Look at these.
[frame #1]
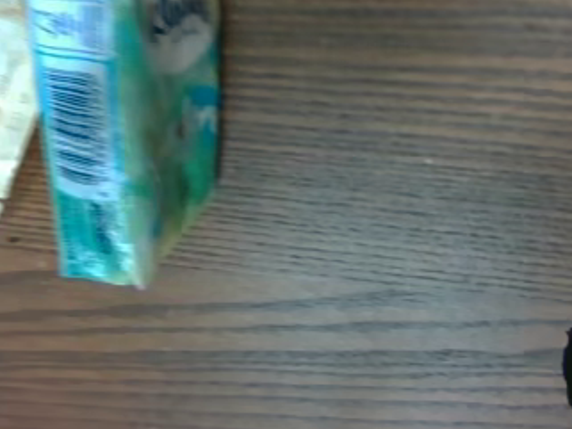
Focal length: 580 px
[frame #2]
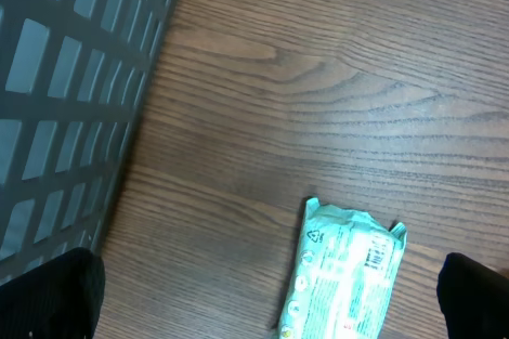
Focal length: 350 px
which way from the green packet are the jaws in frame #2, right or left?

Left.

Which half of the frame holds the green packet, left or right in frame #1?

Left.

